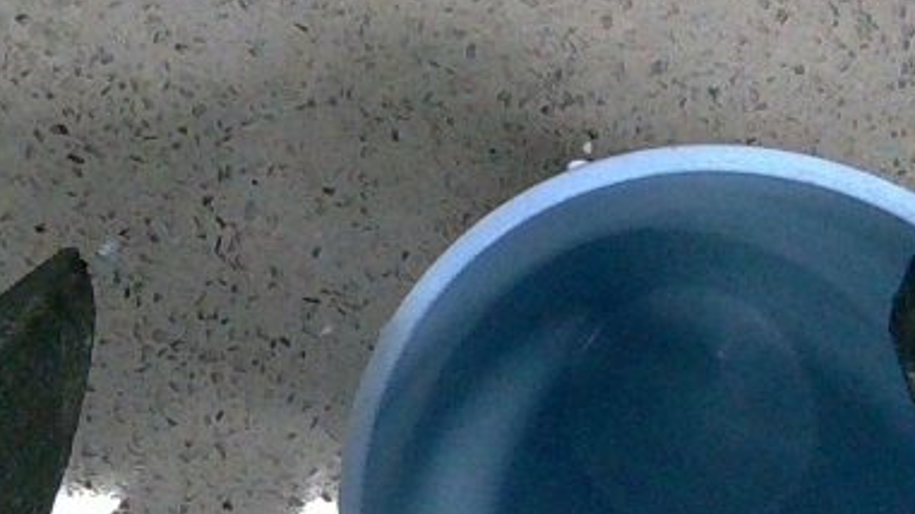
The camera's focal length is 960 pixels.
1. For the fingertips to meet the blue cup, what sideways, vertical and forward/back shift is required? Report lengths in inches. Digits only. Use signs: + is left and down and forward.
(-1.3, +3.0, +1.7)
